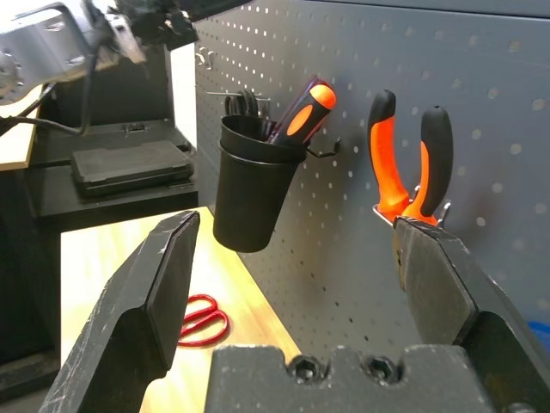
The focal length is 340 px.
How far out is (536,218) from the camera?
0.18 m

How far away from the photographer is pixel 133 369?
8.0cm

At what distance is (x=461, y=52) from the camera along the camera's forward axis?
0.676 ft

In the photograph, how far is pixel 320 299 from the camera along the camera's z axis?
399 mm

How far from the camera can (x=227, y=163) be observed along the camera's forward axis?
301 millimetres

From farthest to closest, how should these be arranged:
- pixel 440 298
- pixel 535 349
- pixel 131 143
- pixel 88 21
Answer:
1. pixel 131 143
2. pixel 88 21
3. pixel 440 298
4. pixel 535 349

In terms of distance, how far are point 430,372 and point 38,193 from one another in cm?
111.9

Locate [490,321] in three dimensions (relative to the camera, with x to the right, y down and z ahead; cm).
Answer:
(4.9, 2.7, 7.6)

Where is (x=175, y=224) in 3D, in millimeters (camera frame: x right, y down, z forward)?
(-31, 7, 110)

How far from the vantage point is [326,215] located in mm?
361

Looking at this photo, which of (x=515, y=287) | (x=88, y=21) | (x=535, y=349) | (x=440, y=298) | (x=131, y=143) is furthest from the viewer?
(x=131, y=143)

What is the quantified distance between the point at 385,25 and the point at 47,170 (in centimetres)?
113.8

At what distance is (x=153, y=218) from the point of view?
714 millimetres

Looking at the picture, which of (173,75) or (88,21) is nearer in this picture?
(88,21)

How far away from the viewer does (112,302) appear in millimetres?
80

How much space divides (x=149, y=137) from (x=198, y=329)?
1061 mm

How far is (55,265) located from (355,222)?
0.77m

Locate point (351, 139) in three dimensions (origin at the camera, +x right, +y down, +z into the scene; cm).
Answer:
(7.2, -5.7, 30.6)

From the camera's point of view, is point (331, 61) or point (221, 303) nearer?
point (331, 61)

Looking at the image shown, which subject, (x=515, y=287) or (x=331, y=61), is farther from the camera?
(x=331, y=61)

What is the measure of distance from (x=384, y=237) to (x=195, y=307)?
1.124ft

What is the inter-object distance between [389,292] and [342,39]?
22.3cm

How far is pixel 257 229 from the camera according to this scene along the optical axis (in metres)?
0.33
